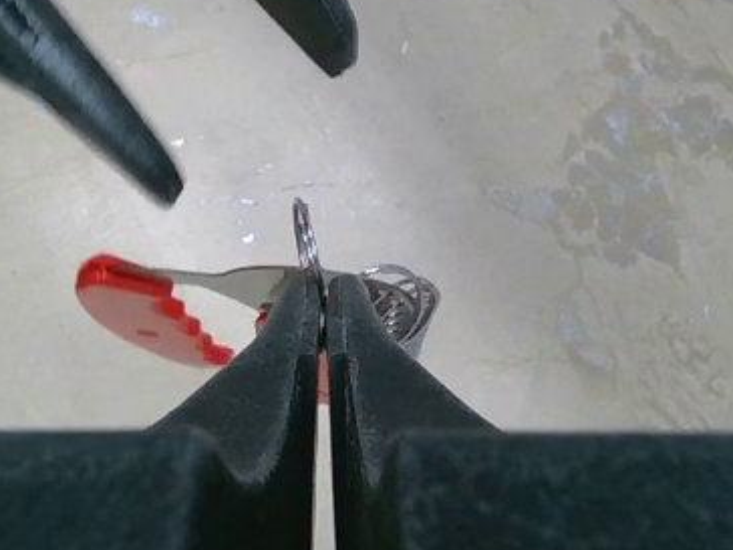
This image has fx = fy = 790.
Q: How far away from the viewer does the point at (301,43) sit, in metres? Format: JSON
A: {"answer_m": 0.123}
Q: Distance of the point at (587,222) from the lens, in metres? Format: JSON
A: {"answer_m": 0.468}
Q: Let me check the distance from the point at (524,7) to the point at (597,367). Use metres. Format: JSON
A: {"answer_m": 0.233}
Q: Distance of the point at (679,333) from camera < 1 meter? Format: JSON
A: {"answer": true}
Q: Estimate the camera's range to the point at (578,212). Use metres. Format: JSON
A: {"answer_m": 0.469}
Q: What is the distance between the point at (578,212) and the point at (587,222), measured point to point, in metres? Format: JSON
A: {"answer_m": 0.007}
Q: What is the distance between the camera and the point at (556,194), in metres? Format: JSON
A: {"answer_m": 0.470}
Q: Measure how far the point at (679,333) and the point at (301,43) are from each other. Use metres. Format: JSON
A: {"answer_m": 0.388}
